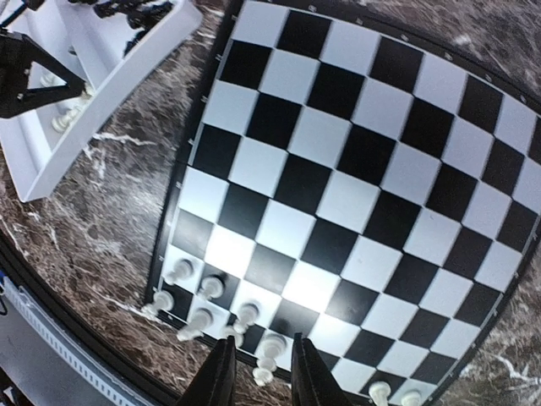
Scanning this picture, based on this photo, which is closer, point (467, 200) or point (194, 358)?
point (467, 200)

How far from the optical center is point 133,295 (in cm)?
25.9

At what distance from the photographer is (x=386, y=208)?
172mm

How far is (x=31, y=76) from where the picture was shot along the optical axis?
23.4 cm

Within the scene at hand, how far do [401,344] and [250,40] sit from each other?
244 mm

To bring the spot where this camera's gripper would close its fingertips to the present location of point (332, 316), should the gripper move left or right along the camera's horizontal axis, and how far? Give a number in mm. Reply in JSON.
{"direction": "right", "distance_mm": 50}

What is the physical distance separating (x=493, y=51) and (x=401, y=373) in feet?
0.85

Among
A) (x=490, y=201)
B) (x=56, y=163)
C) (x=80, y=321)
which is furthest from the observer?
(x=80, y=321)

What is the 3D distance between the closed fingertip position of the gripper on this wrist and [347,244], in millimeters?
107

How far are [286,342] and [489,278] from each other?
0.16 meters

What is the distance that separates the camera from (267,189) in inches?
7.47

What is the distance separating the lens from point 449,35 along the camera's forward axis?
6.05 inches

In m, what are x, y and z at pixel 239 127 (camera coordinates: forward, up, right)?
(0.188, 0.051, -0.015)

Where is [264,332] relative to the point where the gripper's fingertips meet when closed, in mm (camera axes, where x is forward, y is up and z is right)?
(115, -48, 1)

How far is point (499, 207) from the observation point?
15.1 centimetres

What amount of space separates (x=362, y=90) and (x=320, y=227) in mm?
91

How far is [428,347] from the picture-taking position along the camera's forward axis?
17.8 cm

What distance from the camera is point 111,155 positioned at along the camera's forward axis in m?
0.24

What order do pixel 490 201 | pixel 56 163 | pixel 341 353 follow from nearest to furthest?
1. pixel 490 201
2. pixel 341 353
3. pixel 56 163

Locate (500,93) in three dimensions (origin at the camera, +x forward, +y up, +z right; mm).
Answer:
(138, 73, 158)

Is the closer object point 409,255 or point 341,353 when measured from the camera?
point 409,255

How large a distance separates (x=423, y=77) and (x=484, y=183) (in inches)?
3.14

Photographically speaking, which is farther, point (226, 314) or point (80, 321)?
point (80, 321)

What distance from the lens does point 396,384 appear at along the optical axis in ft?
0.62

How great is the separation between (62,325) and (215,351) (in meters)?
0.37

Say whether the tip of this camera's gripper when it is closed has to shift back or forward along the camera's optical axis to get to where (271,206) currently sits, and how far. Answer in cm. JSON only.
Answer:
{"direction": "forward", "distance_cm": 9.7}

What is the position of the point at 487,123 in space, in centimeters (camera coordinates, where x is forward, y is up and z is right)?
(14.5, 5.2, 14.6)
